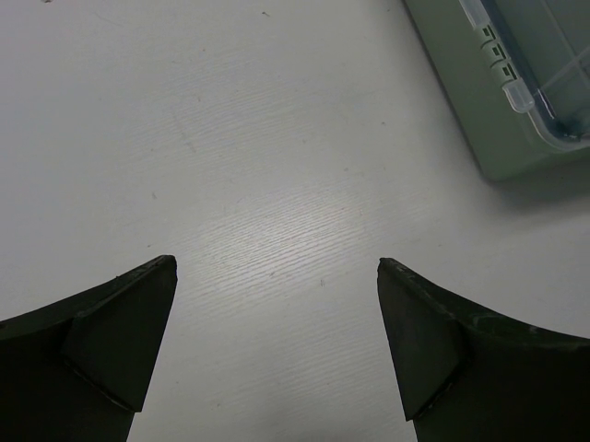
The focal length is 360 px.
tool tip to the lid seen at (536, 40) along axis:
19.5 cm
the lid seen at (536, 40) sideways distance from gripper:
right by 18.9 cm
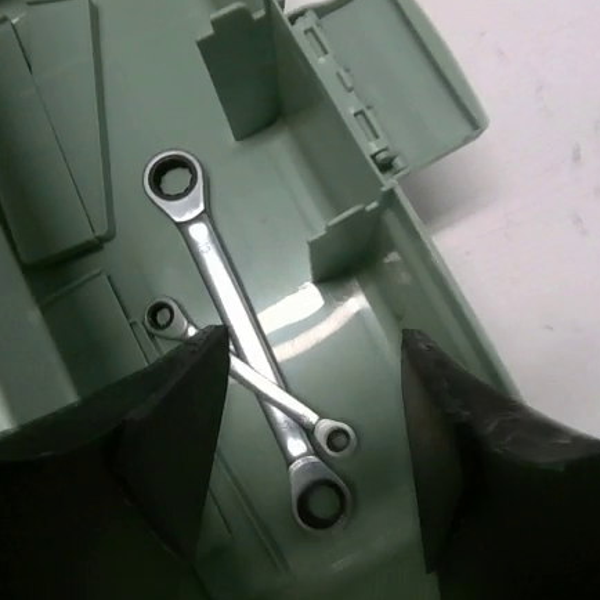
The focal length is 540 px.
tool tip to the silver ratchet wrench seen at (317, 484) along axis:
1.6 cm
the smaller ratchet wrench seen at (166, 321) sideways distance from gripper:
left by 8.9 cm
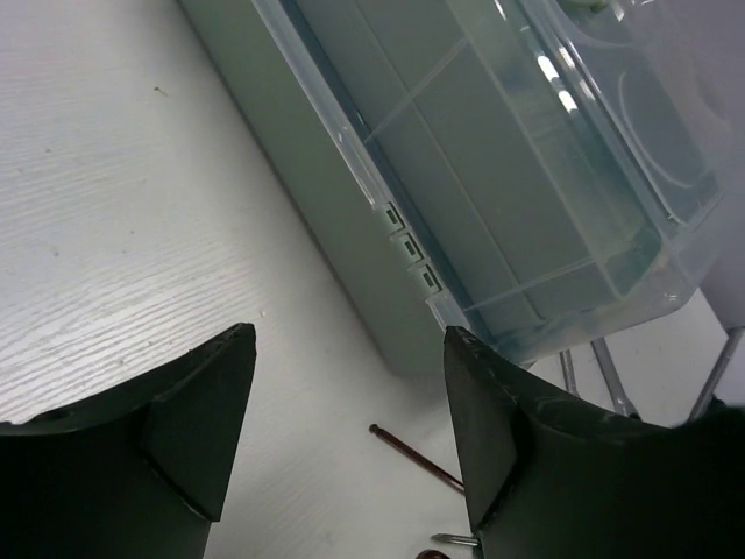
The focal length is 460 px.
tool tip to the translucent lid seen at (626, 57) along axis:
14.3 cm
the translucent lid seen at (626, 57) sideways distance from gripper:
right by 13.2 cm
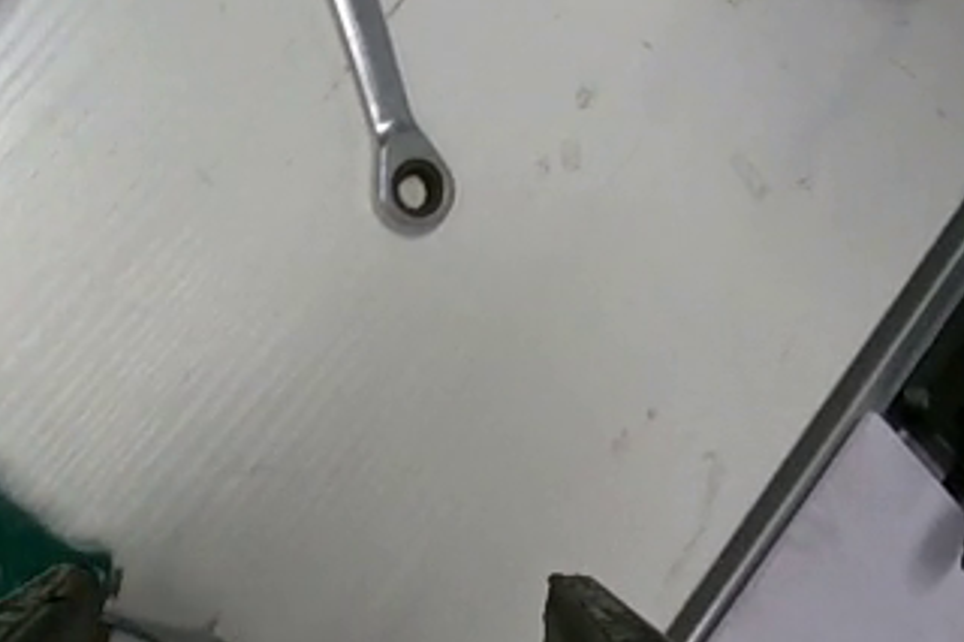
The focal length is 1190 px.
tool tip to the smaller ratchet wrench seen at (414, 197) along axis:
14.6 cm
the smaller ratchet wrench seen at (414, 197) sideways distance from gripper:
right by 1.7 cm
